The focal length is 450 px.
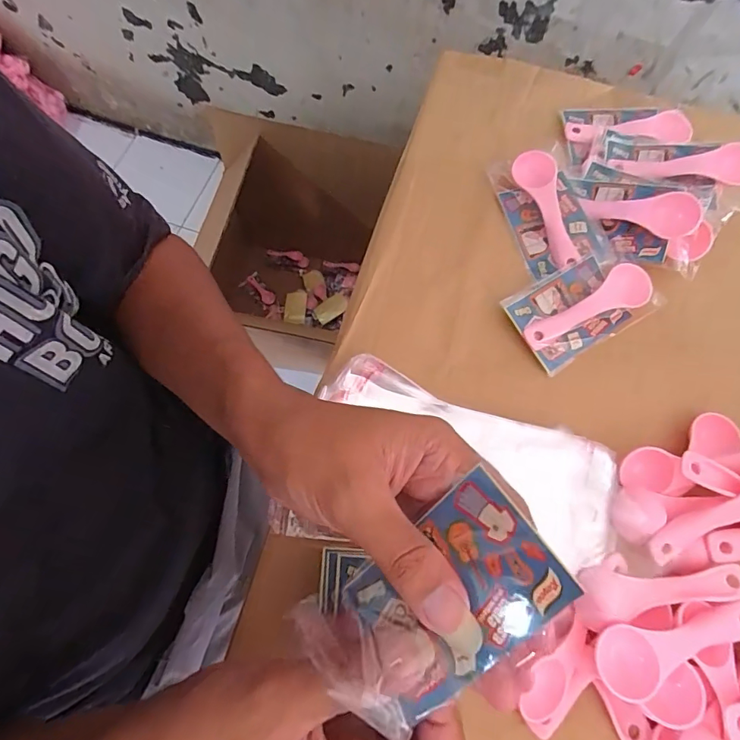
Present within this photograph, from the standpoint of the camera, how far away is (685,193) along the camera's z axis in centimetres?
34.9

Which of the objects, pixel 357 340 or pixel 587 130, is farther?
pixel 587 130

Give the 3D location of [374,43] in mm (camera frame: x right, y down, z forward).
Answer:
(10, -755, 1042)

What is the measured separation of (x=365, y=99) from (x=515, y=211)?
97.6 centimetres

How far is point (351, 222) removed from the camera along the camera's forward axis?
1.180 metres

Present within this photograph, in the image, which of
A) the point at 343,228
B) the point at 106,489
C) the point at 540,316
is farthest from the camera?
the point at 343,228

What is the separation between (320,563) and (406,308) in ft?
0.633

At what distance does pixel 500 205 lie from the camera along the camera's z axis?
1.268 ft

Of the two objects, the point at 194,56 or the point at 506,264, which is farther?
the point at 194,56

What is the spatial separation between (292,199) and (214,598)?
1020 mm

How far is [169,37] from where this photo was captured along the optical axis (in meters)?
1.209

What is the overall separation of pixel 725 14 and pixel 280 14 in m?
0.908

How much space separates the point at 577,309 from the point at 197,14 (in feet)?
4.270

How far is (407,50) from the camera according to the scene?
1021 mm

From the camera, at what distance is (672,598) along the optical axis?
0.907 feet

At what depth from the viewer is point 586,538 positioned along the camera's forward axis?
29.0cm

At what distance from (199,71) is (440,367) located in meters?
1.373

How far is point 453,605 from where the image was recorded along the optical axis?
0.174m

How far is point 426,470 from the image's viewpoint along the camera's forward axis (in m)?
0.202

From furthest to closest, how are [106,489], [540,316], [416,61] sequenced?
[416,61] → [540,316] → [106,489]

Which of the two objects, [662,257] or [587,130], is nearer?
[662,257]

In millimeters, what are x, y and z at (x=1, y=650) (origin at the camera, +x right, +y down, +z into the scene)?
(-201, 153, 246)

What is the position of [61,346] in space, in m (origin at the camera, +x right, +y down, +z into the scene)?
(-0.168, -0.013, 0.245)
